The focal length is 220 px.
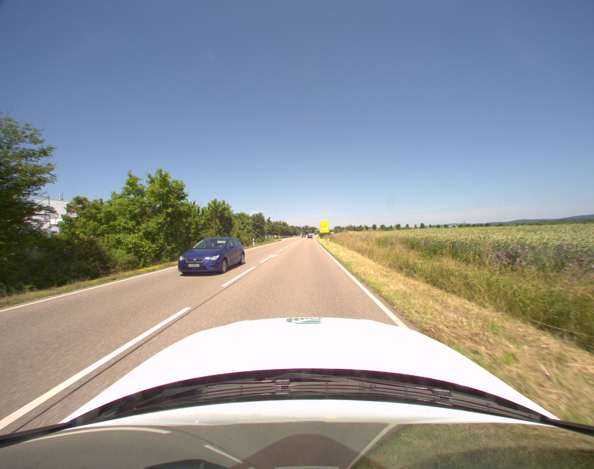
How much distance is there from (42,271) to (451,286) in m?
13.4

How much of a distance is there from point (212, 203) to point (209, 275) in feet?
57.3

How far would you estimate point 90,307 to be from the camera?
4.80 m

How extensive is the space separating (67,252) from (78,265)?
2.20 ft

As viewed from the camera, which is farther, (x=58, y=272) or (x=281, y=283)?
(x=58, y=272)

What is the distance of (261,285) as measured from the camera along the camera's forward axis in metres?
6.59

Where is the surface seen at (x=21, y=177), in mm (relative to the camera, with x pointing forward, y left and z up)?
(7221, 9078, 1779)

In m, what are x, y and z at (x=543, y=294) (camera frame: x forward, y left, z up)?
(3.95, -4.30, -1.08)

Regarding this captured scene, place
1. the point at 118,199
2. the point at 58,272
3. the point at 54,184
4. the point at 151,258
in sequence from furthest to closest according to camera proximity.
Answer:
the point at 118,199, the point at 151,258, the point at 58,272, the point at 54,184

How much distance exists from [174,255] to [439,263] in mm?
14684

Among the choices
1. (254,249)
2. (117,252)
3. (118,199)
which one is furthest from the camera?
(254,249)

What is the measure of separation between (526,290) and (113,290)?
993 centimetres

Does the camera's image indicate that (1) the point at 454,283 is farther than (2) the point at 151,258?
No

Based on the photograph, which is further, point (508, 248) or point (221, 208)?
point (221, 208)

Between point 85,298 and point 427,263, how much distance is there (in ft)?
34.3

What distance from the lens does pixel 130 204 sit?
12.9 m

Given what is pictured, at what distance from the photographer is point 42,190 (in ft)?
24.3

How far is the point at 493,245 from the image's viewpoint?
307 inches

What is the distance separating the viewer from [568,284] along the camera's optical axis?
11.6ft

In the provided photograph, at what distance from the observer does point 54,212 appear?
7.74 metres

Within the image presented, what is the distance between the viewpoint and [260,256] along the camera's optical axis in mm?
15382

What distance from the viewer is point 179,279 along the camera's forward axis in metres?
7.82

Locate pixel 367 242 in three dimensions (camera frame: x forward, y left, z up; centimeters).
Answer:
(1908, -567, -80)
